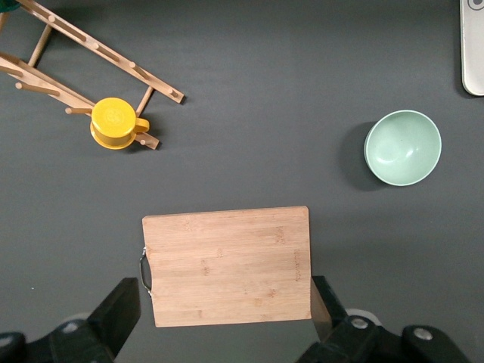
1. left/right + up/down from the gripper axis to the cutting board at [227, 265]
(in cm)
2.5 cm to the left and 13.8 cm down.
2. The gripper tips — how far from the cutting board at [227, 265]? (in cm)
44.3 cm.
